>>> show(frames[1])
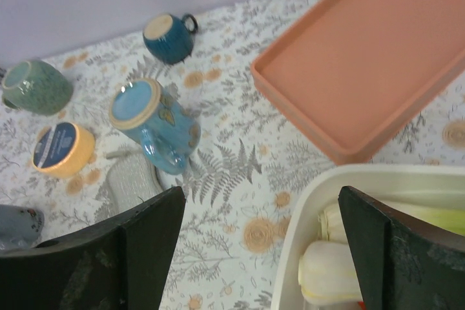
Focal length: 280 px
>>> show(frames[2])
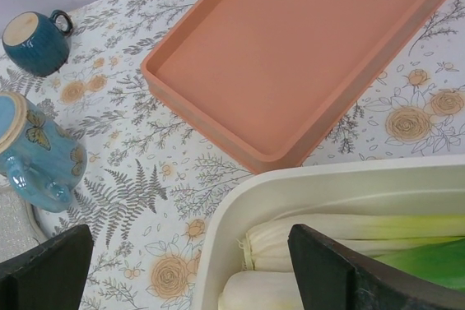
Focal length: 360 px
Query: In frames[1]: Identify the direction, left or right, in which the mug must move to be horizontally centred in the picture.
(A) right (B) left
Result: A
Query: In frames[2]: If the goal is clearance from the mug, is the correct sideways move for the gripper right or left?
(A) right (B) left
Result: A
